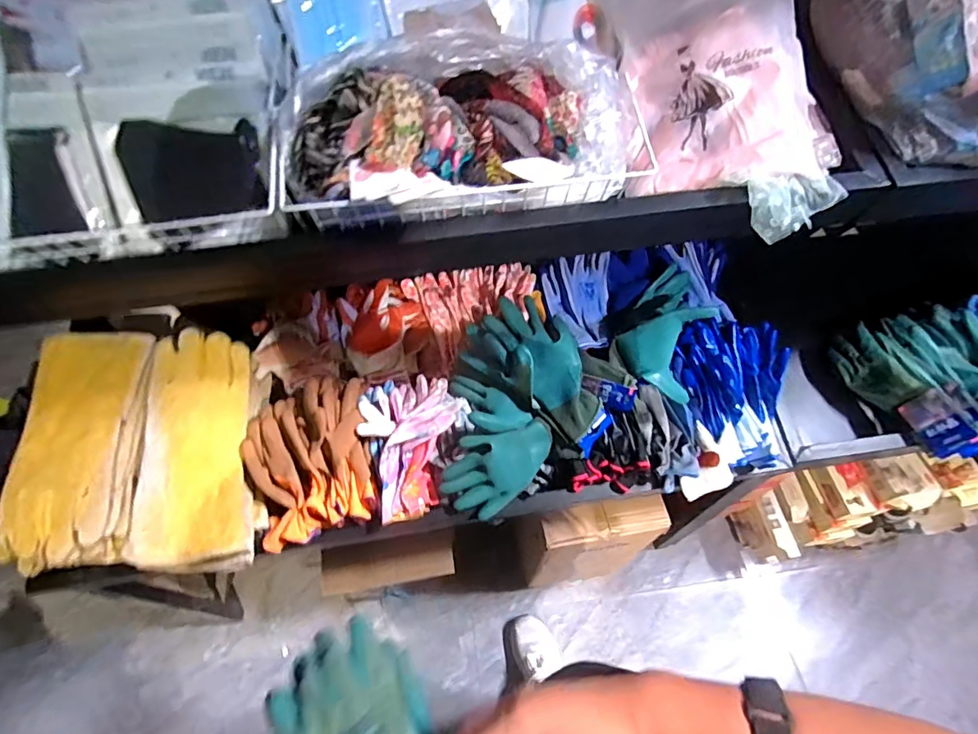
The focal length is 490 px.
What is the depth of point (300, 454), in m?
0.717
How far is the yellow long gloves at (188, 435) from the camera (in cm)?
72.7
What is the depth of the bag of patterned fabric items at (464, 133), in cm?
53.1
